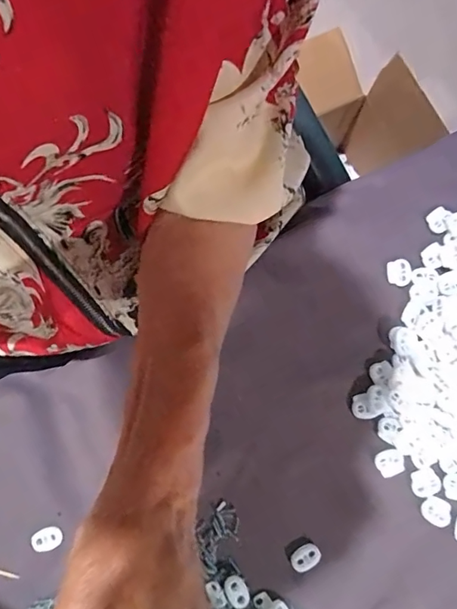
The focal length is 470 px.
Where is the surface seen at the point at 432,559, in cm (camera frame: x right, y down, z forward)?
(15.2, 19.1, 35.3)

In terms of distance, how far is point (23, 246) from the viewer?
0.956 ft

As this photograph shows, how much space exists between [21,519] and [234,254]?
0.270 meters

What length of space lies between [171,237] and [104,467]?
0.205m

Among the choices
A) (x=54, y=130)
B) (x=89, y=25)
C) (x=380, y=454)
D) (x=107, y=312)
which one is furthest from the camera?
(x=380, y=454)

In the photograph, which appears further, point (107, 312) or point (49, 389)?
point (49, 389)

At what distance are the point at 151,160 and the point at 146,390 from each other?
0.116 metres

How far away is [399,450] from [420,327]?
3.83 inches

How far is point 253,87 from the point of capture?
213 millimetres

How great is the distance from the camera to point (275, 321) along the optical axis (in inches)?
15.55

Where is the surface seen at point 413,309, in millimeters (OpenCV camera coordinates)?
(150, 4, 383)

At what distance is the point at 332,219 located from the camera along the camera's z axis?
0.398 meters

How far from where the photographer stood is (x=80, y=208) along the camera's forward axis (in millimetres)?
292

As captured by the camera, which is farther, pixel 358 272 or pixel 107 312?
pixel 358 272

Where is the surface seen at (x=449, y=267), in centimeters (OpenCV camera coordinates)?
(18.0, -3.0, 38.6)

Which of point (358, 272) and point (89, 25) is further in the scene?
point (358, 272)

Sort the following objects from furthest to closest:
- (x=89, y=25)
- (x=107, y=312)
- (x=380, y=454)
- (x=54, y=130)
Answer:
(x=380, y=454) → (x=107, y=312) → (x=54, y=130) → (x=89, y=25)

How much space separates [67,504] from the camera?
36.1cm

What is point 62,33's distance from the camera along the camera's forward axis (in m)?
0.175

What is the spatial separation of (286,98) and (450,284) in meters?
0.214

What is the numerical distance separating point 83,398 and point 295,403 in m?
0.172

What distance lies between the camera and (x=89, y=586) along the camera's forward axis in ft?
0.468

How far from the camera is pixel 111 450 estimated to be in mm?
373
